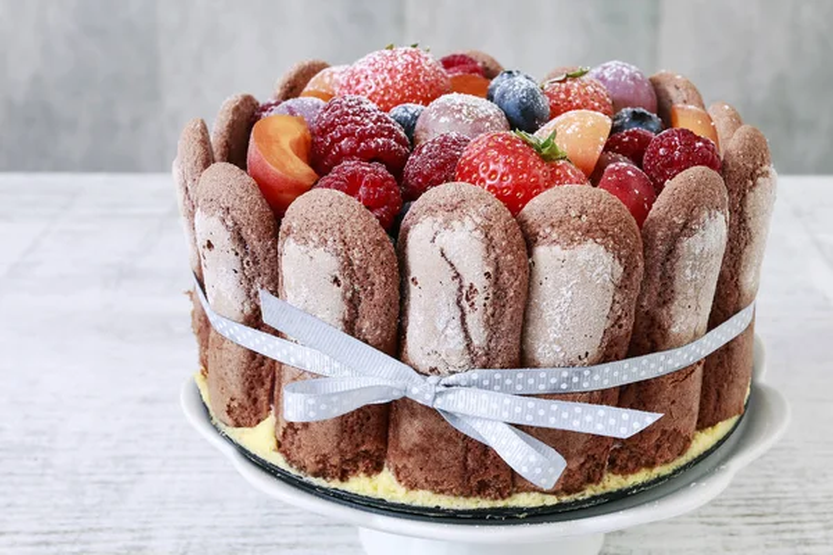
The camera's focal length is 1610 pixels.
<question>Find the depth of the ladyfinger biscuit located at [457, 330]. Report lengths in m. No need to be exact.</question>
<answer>0.43 m.</answer>
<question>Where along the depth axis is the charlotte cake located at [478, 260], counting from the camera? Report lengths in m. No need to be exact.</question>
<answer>0.42 m.</answer>
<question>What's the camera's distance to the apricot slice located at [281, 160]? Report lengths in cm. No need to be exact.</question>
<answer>47 cm.</answer>
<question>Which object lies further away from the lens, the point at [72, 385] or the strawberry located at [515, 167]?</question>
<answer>The point at [72, 385].</answer>
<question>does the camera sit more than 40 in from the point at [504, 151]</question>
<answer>No.</answer>
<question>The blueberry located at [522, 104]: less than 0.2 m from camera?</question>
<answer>No.</answer>
